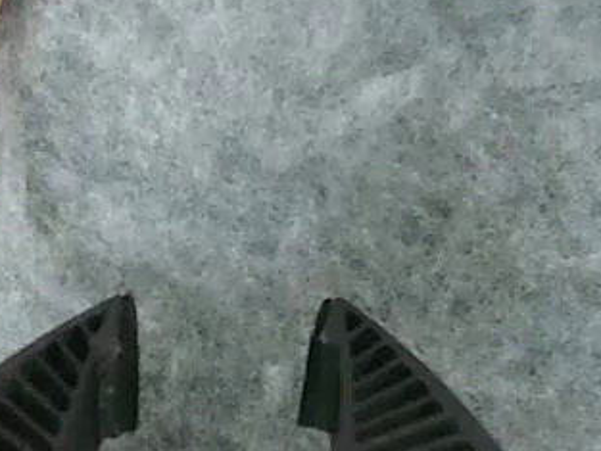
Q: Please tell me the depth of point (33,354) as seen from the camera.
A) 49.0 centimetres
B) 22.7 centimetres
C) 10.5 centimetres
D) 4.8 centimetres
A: C)
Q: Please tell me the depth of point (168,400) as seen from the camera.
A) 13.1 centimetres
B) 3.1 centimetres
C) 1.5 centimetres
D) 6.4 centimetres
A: A)
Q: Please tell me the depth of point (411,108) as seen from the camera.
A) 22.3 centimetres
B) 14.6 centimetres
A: B)
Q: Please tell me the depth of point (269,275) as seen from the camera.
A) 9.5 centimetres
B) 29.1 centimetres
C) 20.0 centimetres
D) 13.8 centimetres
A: D)
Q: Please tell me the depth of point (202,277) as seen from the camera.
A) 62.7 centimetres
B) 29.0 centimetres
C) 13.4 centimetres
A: C)
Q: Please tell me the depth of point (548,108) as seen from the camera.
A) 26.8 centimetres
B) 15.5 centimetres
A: B)
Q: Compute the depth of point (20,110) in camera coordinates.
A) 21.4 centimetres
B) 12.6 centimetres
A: B)
